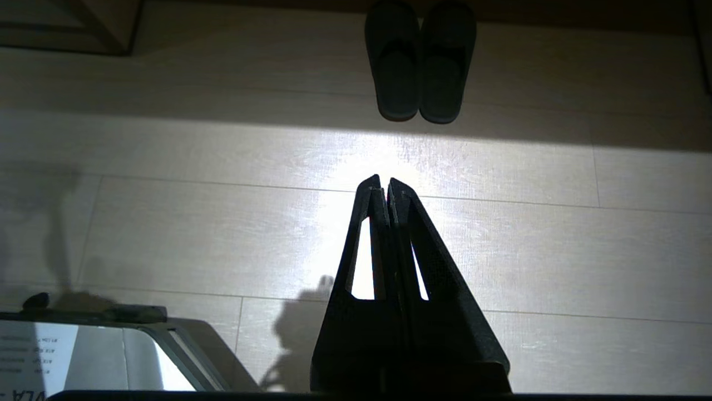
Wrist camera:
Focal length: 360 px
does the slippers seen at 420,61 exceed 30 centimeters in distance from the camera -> yes
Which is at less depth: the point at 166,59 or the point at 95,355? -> the point at 95,355
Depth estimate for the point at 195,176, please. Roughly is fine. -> ~66 centimeters
